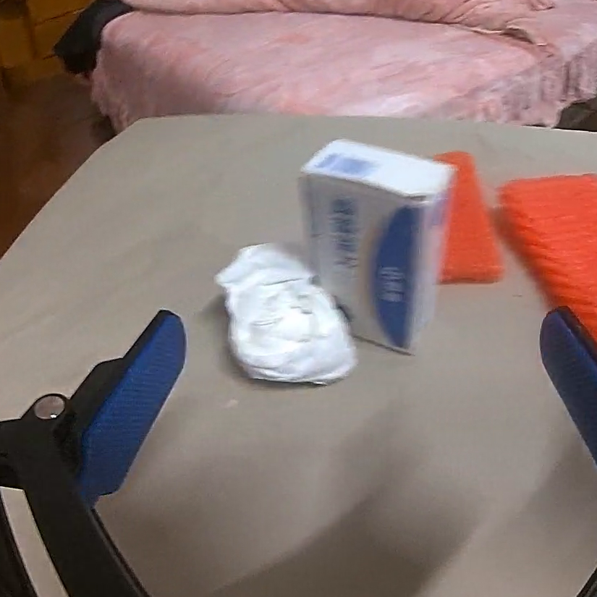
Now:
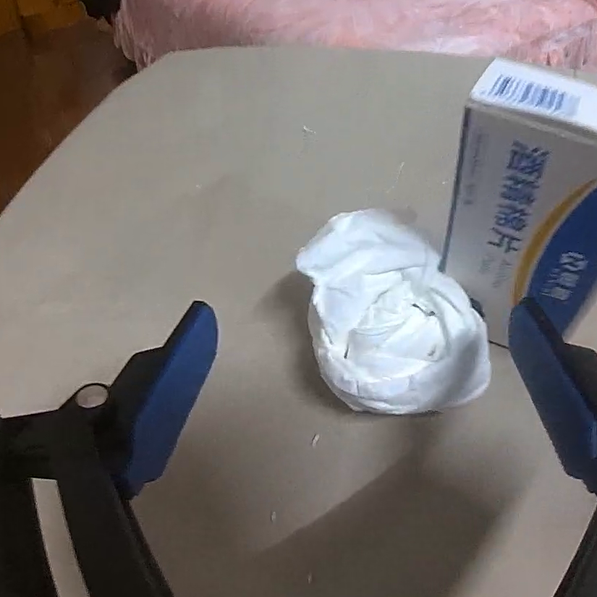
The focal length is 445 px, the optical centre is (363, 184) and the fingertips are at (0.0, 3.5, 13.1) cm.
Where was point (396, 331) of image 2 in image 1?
[279, 322]
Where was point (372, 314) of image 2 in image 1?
[264, 311]
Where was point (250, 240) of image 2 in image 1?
[195, 270]
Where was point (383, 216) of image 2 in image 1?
[276, 247]
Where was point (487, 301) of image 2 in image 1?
[347, 304]
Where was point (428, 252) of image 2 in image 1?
[304, 271]
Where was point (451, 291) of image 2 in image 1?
[320, 297]
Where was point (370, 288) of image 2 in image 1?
[263, 294]
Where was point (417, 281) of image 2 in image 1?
[295, 290]
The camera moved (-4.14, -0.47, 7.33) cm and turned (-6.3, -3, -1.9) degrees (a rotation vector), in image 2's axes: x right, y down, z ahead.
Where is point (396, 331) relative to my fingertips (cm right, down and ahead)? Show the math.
Same point in image 1: (279, 322)
Lens distortion: too large to triangulate
Estimated depth: about 13.7 cm
Right of the camera: about 1.1 cm
Down from the camera: about 4.7 cm
Offset = (right, down, depth) - fingertips = (1.1, 4.7, 13.7) - (0.0, 3.5, 13.1) = (1.1, 1.2, 0.6) cm
Between the fingers? maybe
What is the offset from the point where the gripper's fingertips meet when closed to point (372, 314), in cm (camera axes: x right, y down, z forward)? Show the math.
Same point in image 1: (264, 311)
Lens distortion: too large to triangulate
Estimated depth: about 13.9 cm
Right of the camera = (x - centre x) * depth / focal length = (372 - 363) * 13.9 / 445 = 0.3 cm
Down from the camera = (y - centre y) * depth / focal length = (314 - 184) * 13.9 / 445 = 4.1 cm
Offset = (right, down, depth) - fingertips = (0.3, 4.1, 13.9) - (0.0, 3.5, 13.1) = (0.3, 0.6, 0.8) cm
Between the fingers? maybe
